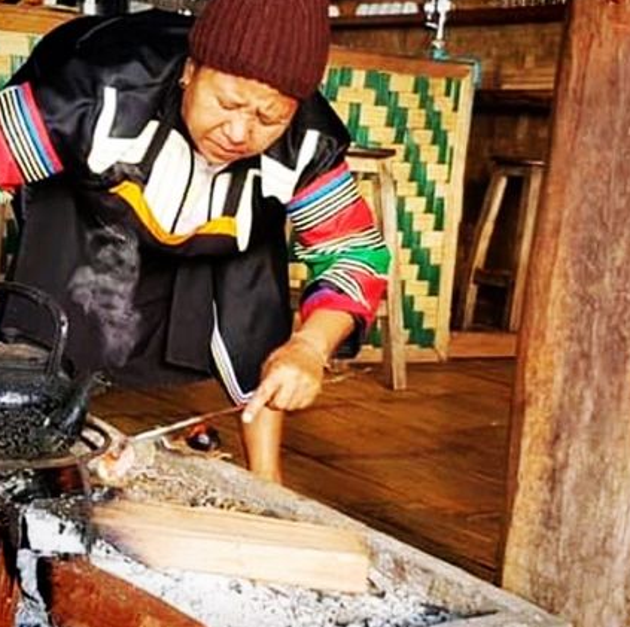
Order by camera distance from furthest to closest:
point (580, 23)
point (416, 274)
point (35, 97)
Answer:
1. point (416, 274)
2. point (35, 97)
3. point (580, 23)

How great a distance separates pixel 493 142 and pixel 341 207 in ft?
13.8

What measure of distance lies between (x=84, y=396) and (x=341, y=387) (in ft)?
9.17

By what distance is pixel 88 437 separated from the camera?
235cm

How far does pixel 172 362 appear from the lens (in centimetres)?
282

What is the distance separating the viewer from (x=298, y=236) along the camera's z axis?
2690mm

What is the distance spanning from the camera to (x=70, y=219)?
8.73 feet

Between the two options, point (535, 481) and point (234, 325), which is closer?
point (535, 481)

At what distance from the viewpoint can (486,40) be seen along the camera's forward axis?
22.6 feet

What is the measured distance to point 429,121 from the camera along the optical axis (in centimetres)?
513

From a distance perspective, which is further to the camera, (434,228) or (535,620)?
(434,228)

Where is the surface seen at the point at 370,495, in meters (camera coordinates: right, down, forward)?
(0.13, 0.43, 3.32)

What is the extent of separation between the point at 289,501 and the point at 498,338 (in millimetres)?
3254

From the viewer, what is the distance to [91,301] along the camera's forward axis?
2.71 m

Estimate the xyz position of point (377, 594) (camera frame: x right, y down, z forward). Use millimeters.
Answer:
(96, 431, 2150)

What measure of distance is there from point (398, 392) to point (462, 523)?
159 centimetres

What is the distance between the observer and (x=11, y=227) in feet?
14.1

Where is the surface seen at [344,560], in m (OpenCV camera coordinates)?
(0.04, 0.37, 2.11)

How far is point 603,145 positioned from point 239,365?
3.57 feet

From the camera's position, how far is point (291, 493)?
2454mm

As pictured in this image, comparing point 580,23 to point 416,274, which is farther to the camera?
point 416,274

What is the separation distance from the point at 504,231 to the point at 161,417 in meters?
3.08

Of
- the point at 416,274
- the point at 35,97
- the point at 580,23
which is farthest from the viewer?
the point at 416,274
